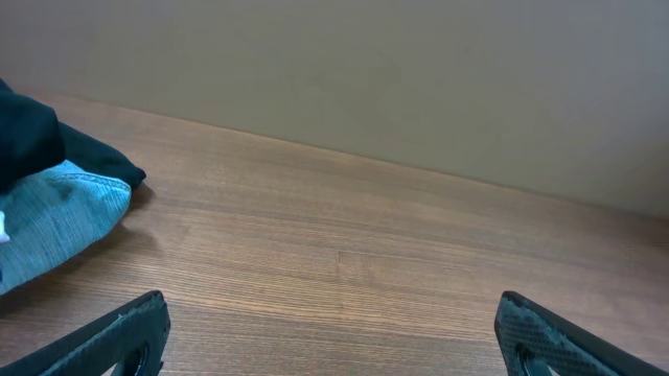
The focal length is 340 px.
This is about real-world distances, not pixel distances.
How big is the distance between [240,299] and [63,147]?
0.182 metres

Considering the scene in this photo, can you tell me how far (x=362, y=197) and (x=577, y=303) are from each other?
304mm

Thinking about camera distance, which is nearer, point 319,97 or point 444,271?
point 444,271

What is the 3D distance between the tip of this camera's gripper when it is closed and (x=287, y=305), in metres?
0.225

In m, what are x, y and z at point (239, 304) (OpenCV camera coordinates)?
(-0.083, 0.100, 0.293)

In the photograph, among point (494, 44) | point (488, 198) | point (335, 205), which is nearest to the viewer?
point (335, 205)

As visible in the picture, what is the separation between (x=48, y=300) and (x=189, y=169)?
0.229 m

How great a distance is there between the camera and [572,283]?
1.479ft

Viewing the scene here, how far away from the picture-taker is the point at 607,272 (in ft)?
1.650

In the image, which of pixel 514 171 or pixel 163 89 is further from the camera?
pixel 514 171

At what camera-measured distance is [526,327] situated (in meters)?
0.081

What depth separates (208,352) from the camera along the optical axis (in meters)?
0.249

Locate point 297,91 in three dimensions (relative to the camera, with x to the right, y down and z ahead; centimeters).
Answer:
(-6.4, -16.2, 56.5)

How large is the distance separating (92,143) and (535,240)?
0.621 meters

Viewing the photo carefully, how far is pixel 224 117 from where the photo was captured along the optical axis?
58.2 cm

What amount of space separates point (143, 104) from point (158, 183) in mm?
231

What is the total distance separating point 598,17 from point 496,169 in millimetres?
287

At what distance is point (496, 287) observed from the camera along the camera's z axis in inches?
15.83

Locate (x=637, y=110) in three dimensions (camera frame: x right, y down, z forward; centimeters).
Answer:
(55.0, -14.4, 61.2)

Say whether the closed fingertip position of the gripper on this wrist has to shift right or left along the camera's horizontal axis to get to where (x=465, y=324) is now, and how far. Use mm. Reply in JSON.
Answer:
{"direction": "right", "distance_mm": 132}

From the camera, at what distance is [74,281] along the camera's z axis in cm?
27.0

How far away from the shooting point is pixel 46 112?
9.39 inches

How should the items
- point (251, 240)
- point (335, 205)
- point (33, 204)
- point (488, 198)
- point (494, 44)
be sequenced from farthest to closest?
point (488, 198) → point (494, 44) → point (335, 205) → point (251, 240) → point (33, 204)

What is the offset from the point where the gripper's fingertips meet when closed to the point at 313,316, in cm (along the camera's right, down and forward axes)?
(-1.9, 8.0, 20.5)

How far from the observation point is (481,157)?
65.1 centimetres

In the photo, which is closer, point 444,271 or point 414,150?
point 444,271

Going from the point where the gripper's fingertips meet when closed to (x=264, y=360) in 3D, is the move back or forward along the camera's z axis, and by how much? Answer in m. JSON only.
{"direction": "forward", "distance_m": 0.160}
